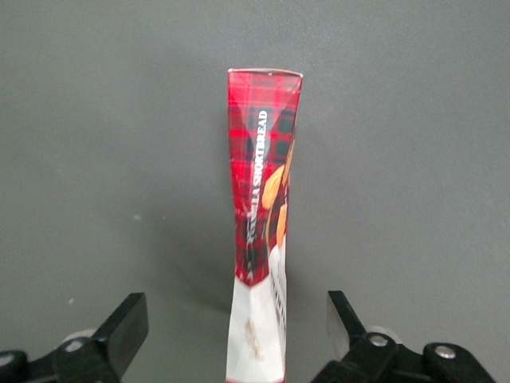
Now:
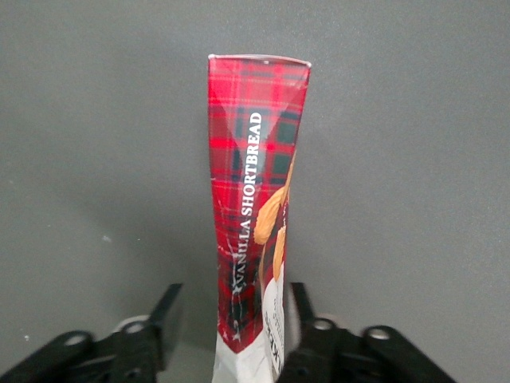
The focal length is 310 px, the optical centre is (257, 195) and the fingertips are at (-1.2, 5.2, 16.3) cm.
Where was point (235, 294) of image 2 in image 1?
[248, 244]
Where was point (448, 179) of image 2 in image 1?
[424, 165]
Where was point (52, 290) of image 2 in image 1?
[92, 260]
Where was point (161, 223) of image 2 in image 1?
[183, 203]
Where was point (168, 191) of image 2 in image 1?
[189, 177]
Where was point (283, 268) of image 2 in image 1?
[286, 238]
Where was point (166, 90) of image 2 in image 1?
[187, 93]
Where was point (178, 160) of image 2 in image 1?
[197, 151]
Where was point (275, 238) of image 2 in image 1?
[278, 212]
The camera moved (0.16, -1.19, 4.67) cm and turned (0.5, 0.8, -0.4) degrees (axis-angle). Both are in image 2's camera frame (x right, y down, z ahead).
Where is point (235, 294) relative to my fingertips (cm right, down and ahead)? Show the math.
In image 1: (248, 244)
Lens distortion: small
With the camera's turn undone = (248, 244) rotated by (-0.5, -0.8, 0.4) degrees = (243, 247)
Shift in y = 247 - 294 = -47 px
Pixels from centre = 247 - 195 = 52 px
Depth = (focal length × move down - pixels from centre × move ahead) / shift = (310 × (-1.19) - 52 × 4.67) / (-47) = (-368.9 - 242.84) / (-47) = -611.74 / (-47) = 13.0 cm
Right of the camera = (x - centre x) × depth / focal length = (235 - 257) × 13.0 / 310 = -0.9 cm
Down from the camera = (y - centre y) × depth / focal length = (294 - 195) × 13.0 / 310 = 4.2 cm
From the fingertips = (right, down, depth) - fingertips = (-0.9, 4.2, 13.0) - (-1.2, 5.2, 16.3) = (0.3, -1.0, -3.3) cm
Between the fingers? maybe
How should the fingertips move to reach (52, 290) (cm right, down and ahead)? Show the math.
In image 1: (92, 260)
Lens distortion: small
With the camera's turn undone = (92, 260) rotated by (-0.5, -0.8, 0.4) degrees = (86, 262)
Shift in x = 86 - 52 = 34 px
Pixels from centre = 86 - 257 = -171 px
Depth = (focal length × move right - pixels from centre × move ahead) / shift = (310 × 0.16 - (-171) × 4.67) / 34 = (49.6 - (-798.57)) / 34 = 848.17 / 34 = 24.9 cm
Right of the camera ≈ -16.6 cm
Down from the camera ≈ 7.7 cm
From the fingertips = (right, down, depth) - fingertips = (-16.6, 7.7, 24.9) - (-1.2, 5.2, 16.3) = (-15.4, 2.5, 8.6) cm
Between the fingers? no
